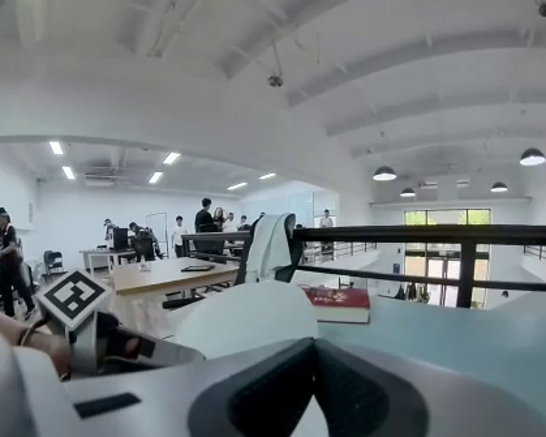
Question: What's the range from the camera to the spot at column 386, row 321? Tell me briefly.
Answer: Looking through the camera, the spot at column 386, row 321 is about 43 centimetres away.

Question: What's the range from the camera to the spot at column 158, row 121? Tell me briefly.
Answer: Looking through the camera, the spot at column 158, row 121 is about 254 centimetres away.

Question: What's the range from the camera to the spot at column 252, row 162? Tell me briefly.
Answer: Looking through the camera, the spot at column 252, row 162 is about 362 centimetres away.

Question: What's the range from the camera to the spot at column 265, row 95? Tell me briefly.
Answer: Looking through the camera, the spot at column 265, row 95 is about 372 centimetres away.

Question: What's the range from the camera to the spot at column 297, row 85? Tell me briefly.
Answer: Looking through the camera, the spot at column 297, row 85 is about 355 centimetres away.

